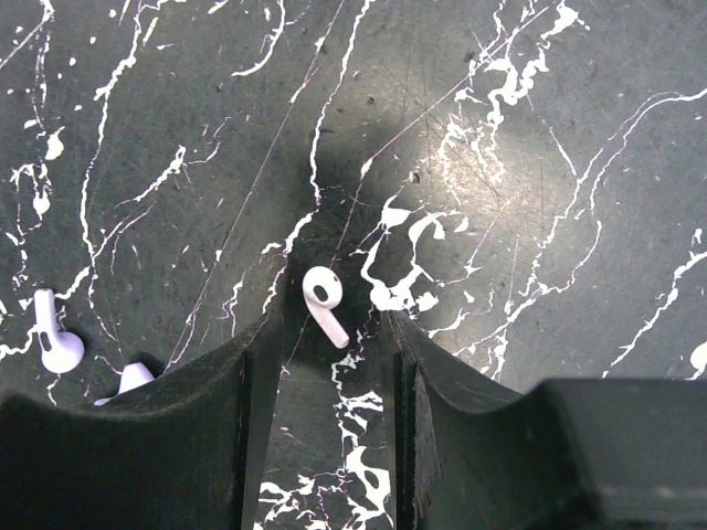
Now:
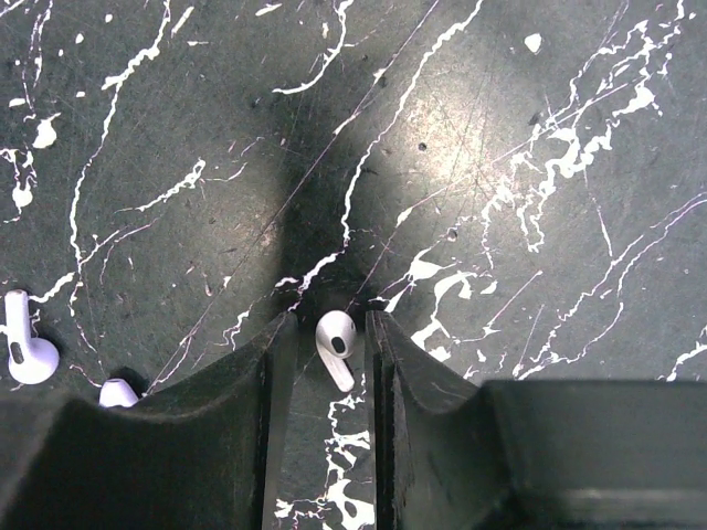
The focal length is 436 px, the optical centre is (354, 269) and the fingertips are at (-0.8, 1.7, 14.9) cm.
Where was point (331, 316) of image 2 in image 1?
[314, 270]
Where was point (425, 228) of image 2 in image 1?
[388, 175]
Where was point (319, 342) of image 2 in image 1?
[308, 300]
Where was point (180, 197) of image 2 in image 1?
[168, 182]
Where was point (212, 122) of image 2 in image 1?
[186, 111]
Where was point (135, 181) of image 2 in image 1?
[130, 175]
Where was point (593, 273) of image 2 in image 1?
[562, 194]
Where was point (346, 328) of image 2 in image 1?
[328, 280]
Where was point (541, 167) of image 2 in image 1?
[485, 99]
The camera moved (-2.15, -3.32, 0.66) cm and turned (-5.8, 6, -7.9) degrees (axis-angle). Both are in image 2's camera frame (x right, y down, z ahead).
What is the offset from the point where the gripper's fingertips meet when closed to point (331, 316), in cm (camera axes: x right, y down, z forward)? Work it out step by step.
Same point in image 1: (314, 270)
Lens distortion: small
Without the rotation = (314, 270) rotated by (5.8, -6, 7.9) degrees = (270, 217)
Shift in y = 217 - 316 = -99 px
Pixels from centre = 217 - 269 = -52 px
Depth = (focal length * move down - pixels from centre * move ahead) / shift = (436 * (-3.32) - (-52) * 0.66) / (-99) = (-1447.52 - (-34.32)) / (-99) = -1413.2 / (-99) = 14.3 cm
Right of the camera = (x - centre x) * depth / focal length = (331 - 354) * 14.3 / 436 = -0.8 cm
Down from the camera = (y - centre y) * depth / focal length = (316 - 269) * 14.3 / 436 = 1.5 cm
From the fingertips = (right, down, depth) - fingertips = (-0.8, 1.5, 14.3) - (-0.8, 1.7, 14.9) = (0.0, -0.2, -0.6) cm
Between the fingers? yes
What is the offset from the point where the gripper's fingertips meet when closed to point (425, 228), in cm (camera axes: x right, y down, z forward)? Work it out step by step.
Same point in image 1: (388, 175)
Lens distortion: small
Without the rotation = (388, 175) rotated by (5.8, -6, 7.9) degrees = (359, 131)
Shift in y = 131 - 228 = -97 px
Pixels from centre = 131 - 269 = -138 px
Depth = (focal length * move down - pixels from centre * move ahead) / shift = (436 * (-3.32) - (-138) * 0.66) / (-97) = (-1447.52 - (-91.08)) / (-97) = -1356.44 / (-97) = 14.0 cm
Right of the camera = (x - centre x) * depth / focal length = (425 - 354) * 14.0 / 436 = 2.3 cm
Down from the camera = (y - centre y) * depth / focal length = (228 - 269) * 14.0 / 436 = -1.3 cm
From the fingertips = (right, down, depth) - fingertips = (2.3, -1.3, 14.0) - (-0.8, 1.7, 14.9) = (3.1, -3.0, -0.9) cm
Between the fingers? no
